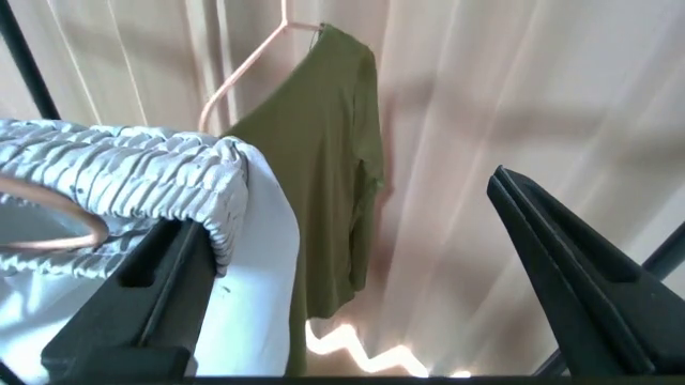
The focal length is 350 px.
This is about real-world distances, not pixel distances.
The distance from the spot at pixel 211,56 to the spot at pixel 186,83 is 0.084 m.
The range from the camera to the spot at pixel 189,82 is 0.599 m.
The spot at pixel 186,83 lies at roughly 0.603 m from the camera.
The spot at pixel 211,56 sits 0.554 m from the camera.
